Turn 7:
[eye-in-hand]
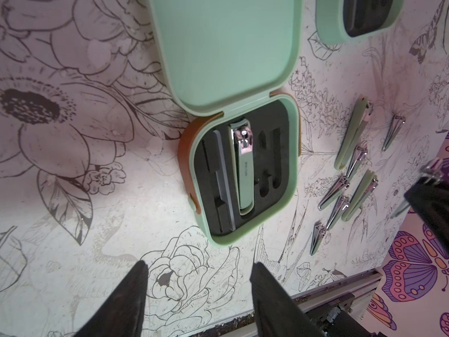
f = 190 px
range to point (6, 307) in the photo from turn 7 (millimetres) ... 100
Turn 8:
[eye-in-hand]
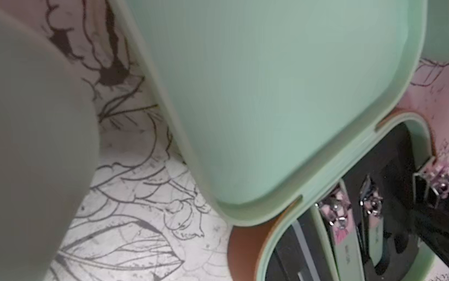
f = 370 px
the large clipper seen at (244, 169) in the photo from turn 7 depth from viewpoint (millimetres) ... 155
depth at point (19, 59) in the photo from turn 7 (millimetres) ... 75
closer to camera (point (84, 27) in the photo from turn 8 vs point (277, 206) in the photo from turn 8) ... point (84, 27) in the photo from turn 8
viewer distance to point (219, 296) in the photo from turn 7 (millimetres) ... 216
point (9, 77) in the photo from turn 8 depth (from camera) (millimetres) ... 71
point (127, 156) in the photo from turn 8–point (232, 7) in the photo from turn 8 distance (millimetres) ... 52
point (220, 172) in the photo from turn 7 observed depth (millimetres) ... 145
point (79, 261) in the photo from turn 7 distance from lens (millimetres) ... 117
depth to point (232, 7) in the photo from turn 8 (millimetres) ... 103
